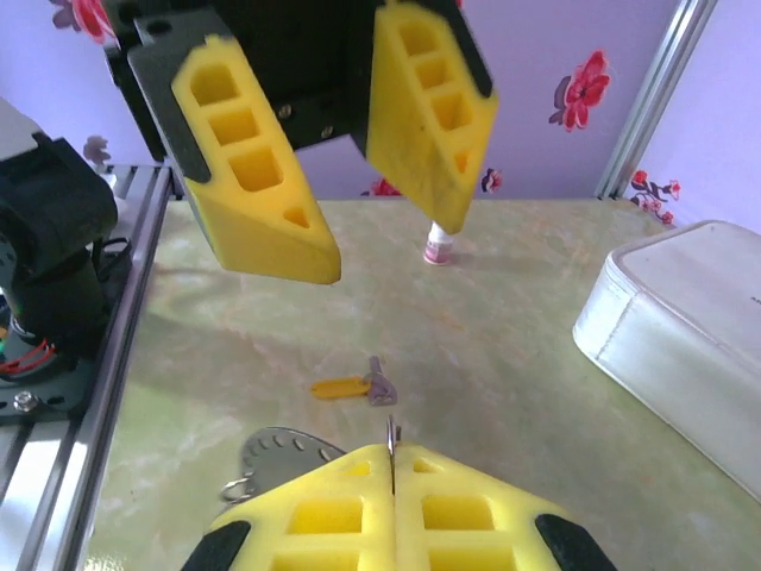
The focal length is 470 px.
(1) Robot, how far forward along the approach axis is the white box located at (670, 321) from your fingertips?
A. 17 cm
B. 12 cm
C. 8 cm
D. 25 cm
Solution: D
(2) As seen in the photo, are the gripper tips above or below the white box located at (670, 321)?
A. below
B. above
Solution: A
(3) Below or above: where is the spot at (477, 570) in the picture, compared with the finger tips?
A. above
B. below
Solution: B
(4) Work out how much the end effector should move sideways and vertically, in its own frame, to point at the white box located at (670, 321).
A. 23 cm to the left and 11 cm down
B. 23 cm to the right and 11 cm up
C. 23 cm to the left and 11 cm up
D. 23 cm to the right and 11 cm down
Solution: D
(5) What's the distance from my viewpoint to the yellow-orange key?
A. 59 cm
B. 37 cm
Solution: B
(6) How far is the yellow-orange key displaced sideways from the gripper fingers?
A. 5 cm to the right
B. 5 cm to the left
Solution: B
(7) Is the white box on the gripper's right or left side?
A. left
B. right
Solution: B
